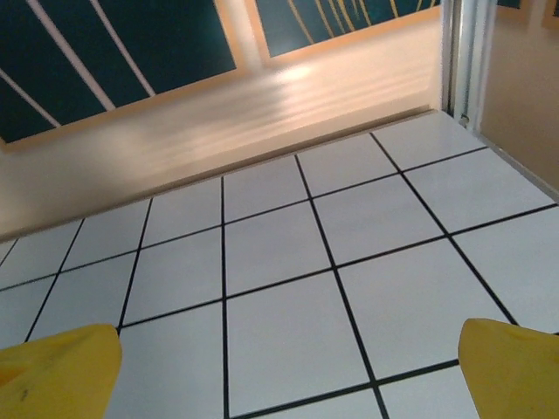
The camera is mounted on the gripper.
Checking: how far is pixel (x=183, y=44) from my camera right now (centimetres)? 39.2
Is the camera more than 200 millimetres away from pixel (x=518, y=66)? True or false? true
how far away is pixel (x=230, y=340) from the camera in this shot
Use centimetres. 27.1
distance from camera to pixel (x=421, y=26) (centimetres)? 41.3
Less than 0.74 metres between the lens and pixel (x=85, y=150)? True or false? true
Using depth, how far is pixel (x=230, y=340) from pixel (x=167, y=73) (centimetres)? 31.3
